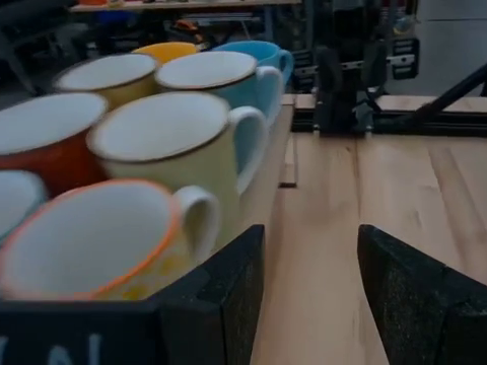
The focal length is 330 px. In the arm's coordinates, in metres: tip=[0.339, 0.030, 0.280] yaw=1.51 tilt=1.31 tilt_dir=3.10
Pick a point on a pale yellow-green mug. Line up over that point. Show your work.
Pale yellow-green mug: pixel (161, 141)
Going straight down, the gripper lands: below the image
Gap right in the image ≈ -0.094 m
Gap up in the image ≈ 0.112 m
Image right, in the arm's axes = (cos(yaw), sin(yaw)) = (cos(1.51), sin(1.51)) = (0.061, 0.998)
Image up, in the arm's axes = (-sin(yaw), cos(yaw)) = (-0.998, 0.061)
Move = gap right × image right + gap up × image up = -0.094 × (0.061, 0.998) + 0.112 × (-0.998, 0.061) = (-0.118, -0.087) m
Goal = tip + move = (0.339, 0.030) + (-0.118, -0.087) = (0.221, -0.057) m
Length of the move = √((-0.118)² + (-0.087)²) = 0.147 m
Already lined up (within 0.02 m)? 0.147 ≥ 0.02, so no
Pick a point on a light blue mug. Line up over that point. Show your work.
Light blue mug: pixel (275, 57)
Going straight down, the gripper lands: below the image
Gap right in the image ≈ -0.027 m
Gap up in the image ≈ 0.334 m
Image right, in the arm's axes = (cos(yaw), sin(yaw)) = (cos(1.51), sin(1.51)) = (0.061, 0.998)
Image up, in the arm's axes = (-sin(yaw), cos(yaw)) = (-0.998, 0.061)
Move = gap right × image right + gap up × image up = -0.027 × (0.061, 0.998) + 0.334 × (-0.998, 0.061) = (-0.335, -0.007) m
Goal = tip + move = (0.339, 0.030) + (-0.335, -0.007) = (0.004, 0.023) m
Length of the move = √((-0.335)² + (-0.007)²) = 0.335 m
Already lined up (within 0.02 m)? 0.335 ≥ 0.02, so no
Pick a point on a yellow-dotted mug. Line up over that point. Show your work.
Yellow-dotted mug: pixel (121, 234)
Going straight down, the gripper lands: below the image
Gap right in the image ≈ -0.115 m
Gap up in the image ≈ 0.067 m
Image right, in the arm's axes = (cos(yaw), sin(yaw)) = (cos(1.51), sin(1.51)) = (0.061, 0.998)
Image up, in the arm's axes = (-sin(yaw), cos(yaw)) = (-0.998, 0.061)
Move = gap right × image right + gap up × image up = -0.115 × (0.061, 0.998) + 0.067 × (-0.998, 0.061) = (-0.074, -0.111) m
Goal = tip + move = (0.339, 0.030) + (-0.074, -0.111) = (0.265, -0.081) m
Length of the move = √((-0.074)² + (-0.111)²) = 0.133 m
Already lined up (within 0.02 m)? 0.133 ≥ 0.02, so no
